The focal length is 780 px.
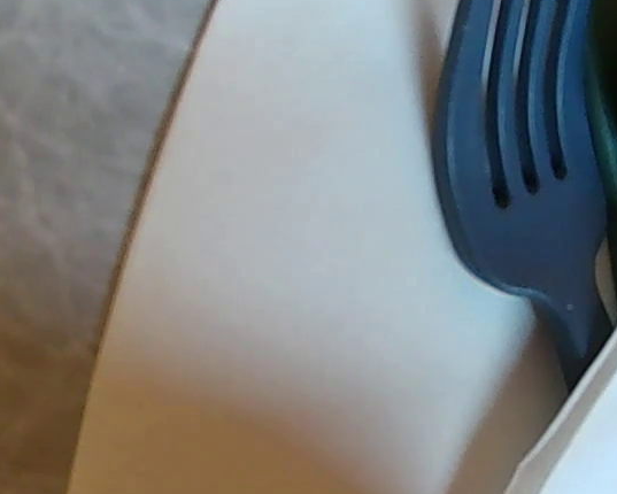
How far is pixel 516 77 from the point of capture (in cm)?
8.0

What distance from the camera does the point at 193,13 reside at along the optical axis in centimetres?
6.6

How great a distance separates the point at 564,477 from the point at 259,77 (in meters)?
0.06

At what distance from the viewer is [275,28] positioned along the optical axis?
70mm

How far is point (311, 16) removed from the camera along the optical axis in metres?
0.07

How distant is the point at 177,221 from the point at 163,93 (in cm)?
1.1

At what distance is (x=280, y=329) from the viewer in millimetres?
75

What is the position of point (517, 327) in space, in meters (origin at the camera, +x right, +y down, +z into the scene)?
(0.025, 0.010, 0.090)

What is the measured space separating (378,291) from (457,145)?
1.7 cm

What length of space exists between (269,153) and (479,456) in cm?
4.6

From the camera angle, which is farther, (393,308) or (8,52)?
(393,308)

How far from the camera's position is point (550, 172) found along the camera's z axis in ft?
0.27

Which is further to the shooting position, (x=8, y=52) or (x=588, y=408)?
(x=588, y=408)

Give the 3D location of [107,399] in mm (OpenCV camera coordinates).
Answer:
(-19, 14, 67)

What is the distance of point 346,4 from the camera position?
73 millimetres

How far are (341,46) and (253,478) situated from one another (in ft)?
0.14

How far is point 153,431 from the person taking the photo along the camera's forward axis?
70 mm

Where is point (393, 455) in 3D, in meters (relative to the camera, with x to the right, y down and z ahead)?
(0.009, 0.023, 0.084)

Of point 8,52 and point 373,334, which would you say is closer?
point 8,52

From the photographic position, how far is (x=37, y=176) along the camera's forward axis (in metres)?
0.06
